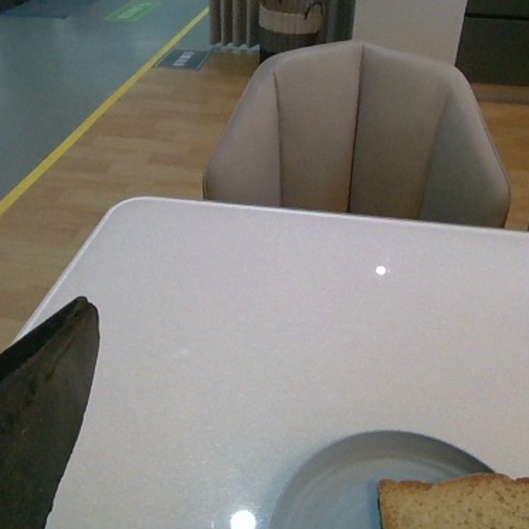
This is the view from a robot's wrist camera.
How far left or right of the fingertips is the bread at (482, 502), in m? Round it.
0.14 meters to the right

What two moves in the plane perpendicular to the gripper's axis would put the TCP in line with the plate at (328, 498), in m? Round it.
0.03 meters to the right; 0.34 meters down

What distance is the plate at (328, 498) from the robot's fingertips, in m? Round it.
0.38 meters

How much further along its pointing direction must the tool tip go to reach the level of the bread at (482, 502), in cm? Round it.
15 centimeters

